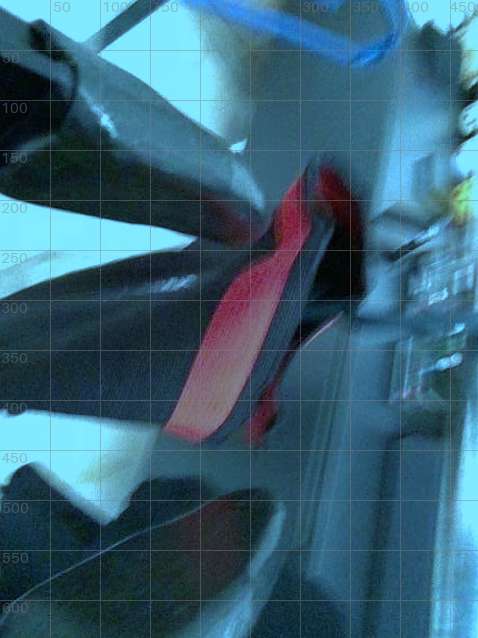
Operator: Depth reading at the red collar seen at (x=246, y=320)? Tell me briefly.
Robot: About 0.111 m.
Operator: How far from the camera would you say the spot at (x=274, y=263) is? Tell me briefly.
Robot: 0.113 m or so.
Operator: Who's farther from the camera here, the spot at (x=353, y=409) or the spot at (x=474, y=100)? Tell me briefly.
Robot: The spot at (x=474, y=100) is further.
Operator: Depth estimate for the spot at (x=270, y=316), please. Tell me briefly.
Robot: I'd say 0.108 m.
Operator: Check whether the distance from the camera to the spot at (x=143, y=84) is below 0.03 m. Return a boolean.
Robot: false
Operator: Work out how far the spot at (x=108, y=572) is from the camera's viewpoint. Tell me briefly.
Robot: Estimated at 0.079 m.
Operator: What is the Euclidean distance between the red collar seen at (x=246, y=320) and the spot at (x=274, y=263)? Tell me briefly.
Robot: Straight line: 0.016 m.
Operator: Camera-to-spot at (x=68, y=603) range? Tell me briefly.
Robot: Approximately 0.072 m.
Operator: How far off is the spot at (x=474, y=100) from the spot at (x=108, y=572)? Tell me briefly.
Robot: 1.114 m
